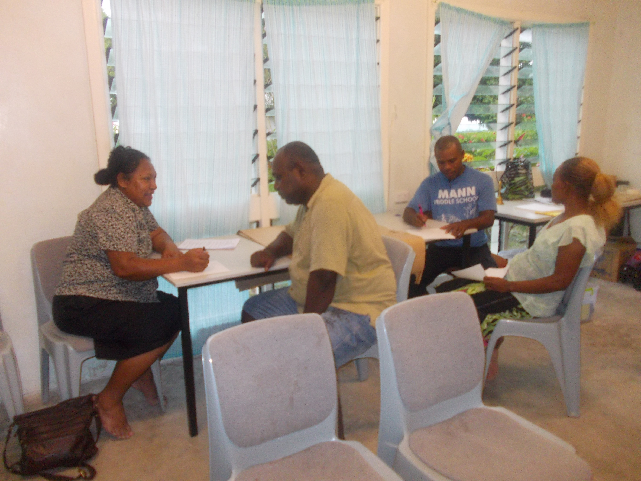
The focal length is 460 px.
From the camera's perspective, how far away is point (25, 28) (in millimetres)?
2291

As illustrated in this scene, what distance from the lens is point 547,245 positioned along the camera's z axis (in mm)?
2146

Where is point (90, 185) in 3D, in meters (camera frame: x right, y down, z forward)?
(-1.28, -0.30, 2.58)

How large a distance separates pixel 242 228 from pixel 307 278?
1.14 meters

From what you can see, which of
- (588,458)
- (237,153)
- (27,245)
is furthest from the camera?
(237,153)

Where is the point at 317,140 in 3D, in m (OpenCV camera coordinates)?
(-0.02, -0.68, 3.15)

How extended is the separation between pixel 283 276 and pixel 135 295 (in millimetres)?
756

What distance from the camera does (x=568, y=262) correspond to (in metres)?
2.04

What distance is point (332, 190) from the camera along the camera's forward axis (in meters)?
1.89

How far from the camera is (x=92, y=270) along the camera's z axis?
215cm

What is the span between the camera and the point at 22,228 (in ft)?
7.98

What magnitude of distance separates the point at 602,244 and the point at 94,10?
2.75 m

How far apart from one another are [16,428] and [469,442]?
6.22 feet

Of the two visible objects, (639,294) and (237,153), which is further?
(639,294)

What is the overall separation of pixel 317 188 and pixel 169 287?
1446 mm

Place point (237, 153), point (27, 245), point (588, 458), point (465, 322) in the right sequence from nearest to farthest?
point (465, 322) < point (588, 458) < point (27, 245) < point (237, 153)

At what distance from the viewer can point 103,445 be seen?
218 cm

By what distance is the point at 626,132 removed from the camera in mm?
4516

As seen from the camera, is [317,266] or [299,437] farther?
[317,266]

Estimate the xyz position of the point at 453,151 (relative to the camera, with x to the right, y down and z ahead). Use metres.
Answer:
(0.88, -0.59, 3.07)

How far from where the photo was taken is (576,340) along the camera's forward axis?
2227 millimetres

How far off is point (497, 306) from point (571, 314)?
13.1 inches
